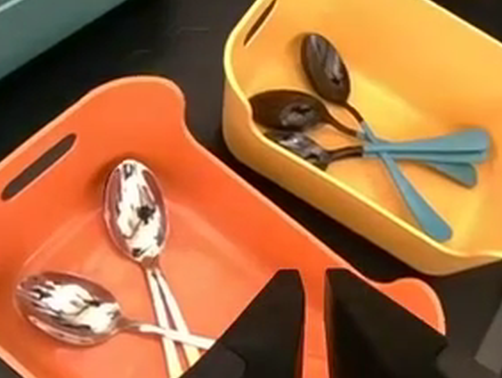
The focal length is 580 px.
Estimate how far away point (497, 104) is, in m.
0.389
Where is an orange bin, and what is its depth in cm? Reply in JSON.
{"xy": [438, 77], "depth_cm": 39.5}
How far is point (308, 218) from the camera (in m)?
0.367
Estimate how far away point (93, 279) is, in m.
0.311
